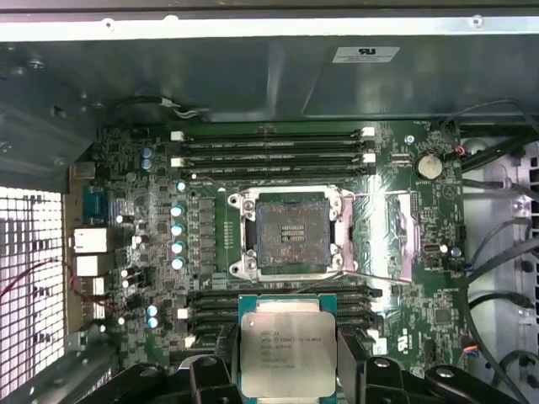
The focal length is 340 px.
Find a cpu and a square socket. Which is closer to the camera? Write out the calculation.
Cpu: at (288, 348), depth ≈ 15.0 cm
Square socket: at (290, 231), depth ≈ 27.0 cm
Compare the depths: 15.0 < 27.0
Closer: cpu
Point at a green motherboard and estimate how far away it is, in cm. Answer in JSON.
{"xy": [421, 253], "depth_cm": 27.5}
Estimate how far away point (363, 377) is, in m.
0.107
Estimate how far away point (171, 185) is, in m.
0.271
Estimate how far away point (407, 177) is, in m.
0.277
